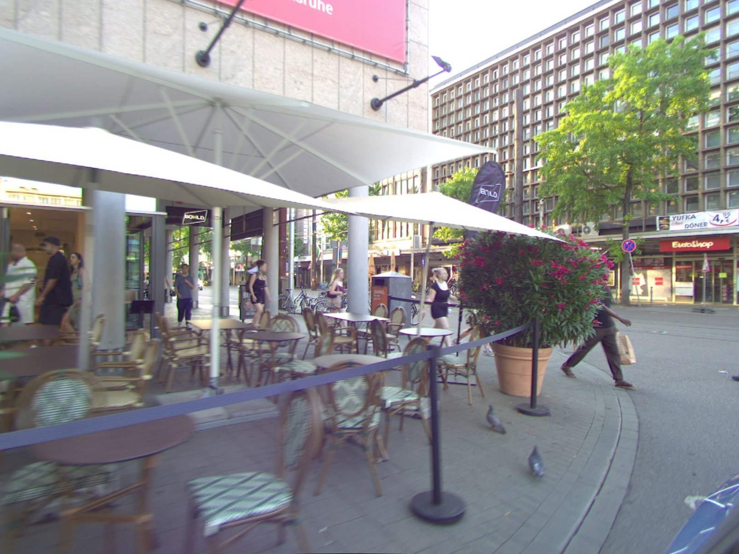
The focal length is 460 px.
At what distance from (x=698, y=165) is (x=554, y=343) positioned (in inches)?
1067

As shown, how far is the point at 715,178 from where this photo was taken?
24625 mm

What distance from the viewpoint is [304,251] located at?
62330 millimetres

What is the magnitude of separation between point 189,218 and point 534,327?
10.8 meters

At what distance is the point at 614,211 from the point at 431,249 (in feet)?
90.1

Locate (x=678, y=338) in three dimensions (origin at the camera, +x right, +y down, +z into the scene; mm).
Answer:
(7423, 1414, 11340)

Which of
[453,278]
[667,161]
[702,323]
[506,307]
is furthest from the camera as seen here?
[667,161]

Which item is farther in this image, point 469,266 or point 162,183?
point 162,183

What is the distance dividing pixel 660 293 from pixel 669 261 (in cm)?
730

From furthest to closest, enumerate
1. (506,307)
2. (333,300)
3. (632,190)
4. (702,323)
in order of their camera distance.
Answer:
(632,190) → (702,323) → (333,300) → (506,307)

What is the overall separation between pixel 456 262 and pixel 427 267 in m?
0.85

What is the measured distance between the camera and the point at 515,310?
5.30 metres

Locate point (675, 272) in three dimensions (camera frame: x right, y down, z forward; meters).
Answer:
(17.05, -0.24, 26.25)

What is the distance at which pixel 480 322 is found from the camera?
603 cm

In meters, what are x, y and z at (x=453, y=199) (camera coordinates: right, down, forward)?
(0.78, -0.69, 4.27)

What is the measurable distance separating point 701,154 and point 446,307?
24.1 m

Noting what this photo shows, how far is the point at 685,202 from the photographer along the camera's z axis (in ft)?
82.1

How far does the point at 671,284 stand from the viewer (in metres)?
26.4

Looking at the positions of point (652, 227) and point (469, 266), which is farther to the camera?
point (652, 227)

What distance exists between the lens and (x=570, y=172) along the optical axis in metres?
22.2

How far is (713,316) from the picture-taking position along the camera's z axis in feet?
57.6

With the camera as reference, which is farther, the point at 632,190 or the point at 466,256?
the point at 632,190

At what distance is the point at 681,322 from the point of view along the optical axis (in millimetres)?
15840
